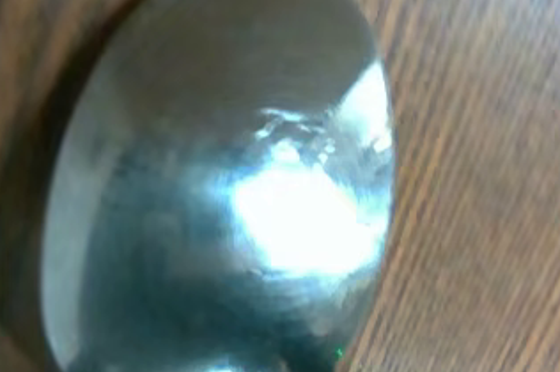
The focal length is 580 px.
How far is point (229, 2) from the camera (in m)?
0.069
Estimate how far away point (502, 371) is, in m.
0.097
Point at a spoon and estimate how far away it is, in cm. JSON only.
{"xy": [220, 208], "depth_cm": 7.3}
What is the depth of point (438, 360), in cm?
9.6
